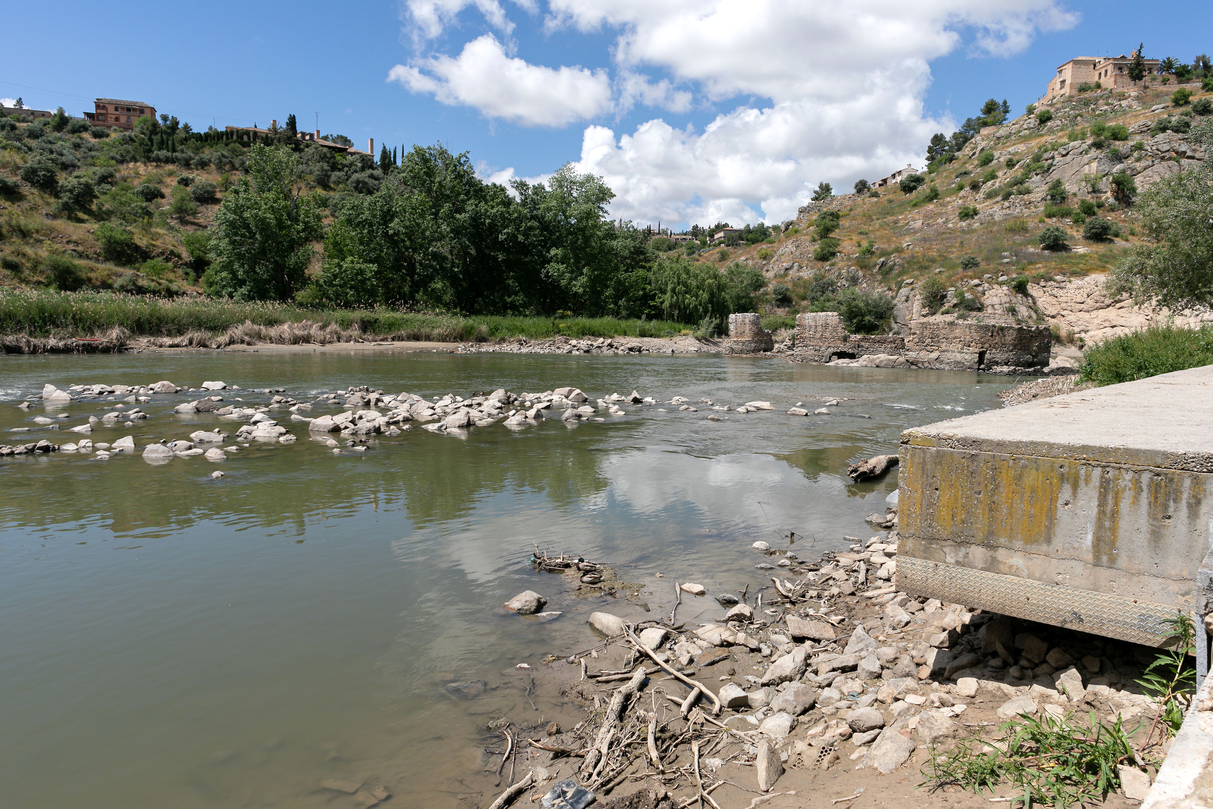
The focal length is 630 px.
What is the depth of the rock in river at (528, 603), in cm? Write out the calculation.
Endpoints: (503, 605), (547, 601)
Real span ≈ 30.7 cm
Apparent span = sqrt((547 - 503)^2 + (605 - 601)^2) = 44 px
Distance = focal length * real span / apparent span = 630 * 30.7 / 44 = 439.6 cm
